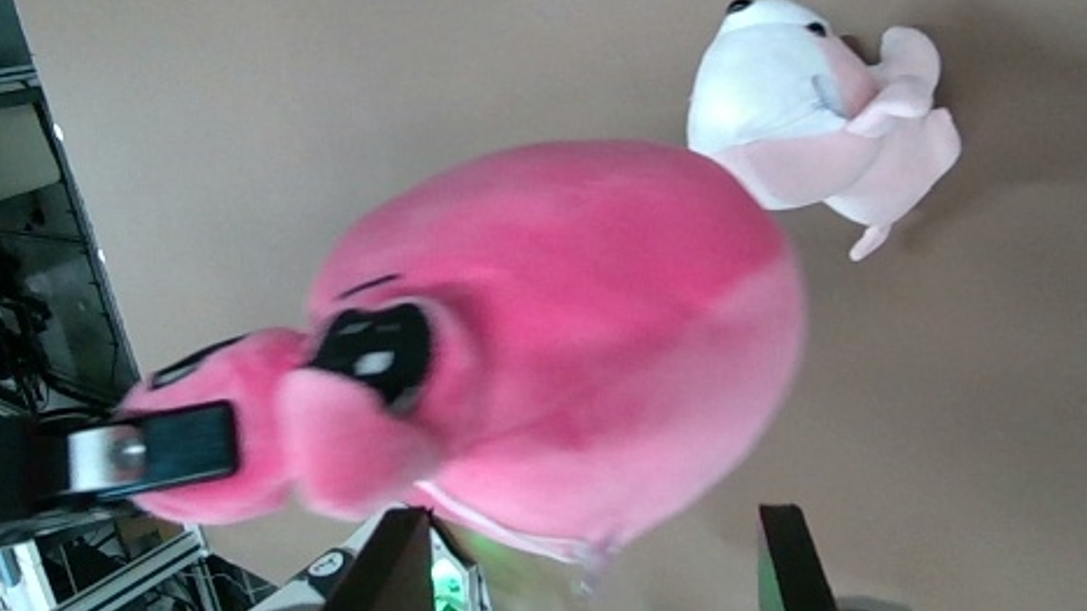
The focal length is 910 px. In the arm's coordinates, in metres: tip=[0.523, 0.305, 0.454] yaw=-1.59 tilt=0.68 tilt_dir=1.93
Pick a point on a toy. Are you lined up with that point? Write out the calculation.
Toy: pixel (577, 329)
Spot straight below the gripper: (619, 521)
Gap right in the image ≈ -0.014 m
Gap up in the image ≈ 0.035 m
Image right, in the arm's axes = (cos(yaw), sin(yaw)) = (cos(-1.59), sin(-1.59)) = (-0.019, -1.000)
Image up, in the arm's axes = (-sin(yaw), cos(yaw)) = (1.000, -0.019)
Move = gap right × image right + gap up × image up = -0.014 × (-0.019, -1.000) + 0.035 × (1.000, -0.019) = (0.035, 0.013) m
New position = tip + move = (0.523, 0.305) + (0.035, 0.013) = (0.558, 0.318) m
Length of the move = √(0.035² + 0.013²) = 0.037 m
Lined up (within 0.02 m)? 0.037 ≥ 0.02, so no
